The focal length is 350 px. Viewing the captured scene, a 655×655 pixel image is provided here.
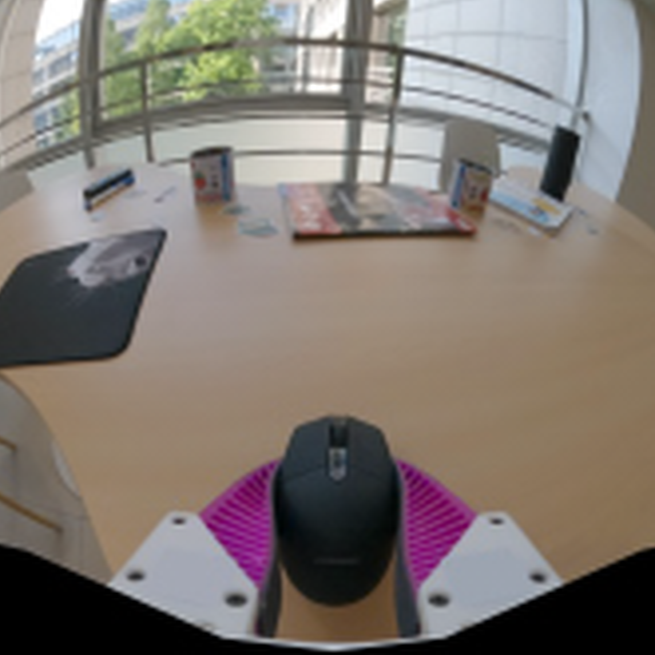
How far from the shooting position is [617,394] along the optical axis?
0.27 metres

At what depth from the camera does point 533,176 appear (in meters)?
0.89

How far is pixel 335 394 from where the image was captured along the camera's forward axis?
263mm

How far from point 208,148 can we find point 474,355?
1.689ft

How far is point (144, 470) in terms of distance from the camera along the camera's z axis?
0.20 metres

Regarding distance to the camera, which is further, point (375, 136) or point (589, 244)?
point (375, 136)

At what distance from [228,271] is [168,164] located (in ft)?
5.50

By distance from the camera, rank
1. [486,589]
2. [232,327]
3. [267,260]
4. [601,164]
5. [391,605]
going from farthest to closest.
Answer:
[601,164] > [267,260] > [232,327] > [391,605] > [486,589]

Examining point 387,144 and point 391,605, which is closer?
point 391,605

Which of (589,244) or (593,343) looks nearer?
(593,343)

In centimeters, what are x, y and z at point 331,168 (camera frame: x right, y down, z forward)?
(1.9, -89.8, 182.4)

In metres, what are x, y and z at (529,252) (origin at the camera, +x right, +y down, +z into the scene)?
(0.316, -0.120, 0.470)

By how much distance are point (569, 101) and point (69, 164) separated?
3.27m

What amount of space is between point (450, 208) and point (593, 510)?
19.88 inches

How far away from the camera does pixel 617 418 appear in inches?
9.58

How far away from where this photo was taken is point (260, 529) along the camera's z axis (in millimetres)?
95

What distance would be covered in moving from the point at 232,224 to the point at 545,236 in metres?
0.54

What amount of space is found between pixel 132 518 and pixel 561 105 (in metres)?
2.66

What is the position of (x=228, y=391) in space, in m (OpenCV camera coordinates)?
(-0.077, 0.049, 0.259)

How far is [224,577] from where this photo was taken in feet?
0.23

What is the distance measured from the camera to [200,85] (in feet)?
4.50

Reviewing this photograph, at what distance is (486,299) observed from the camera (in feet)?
1.20

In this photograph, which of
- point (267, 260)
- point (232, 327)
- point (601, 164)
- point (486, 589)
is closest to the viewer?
point (486, 589)
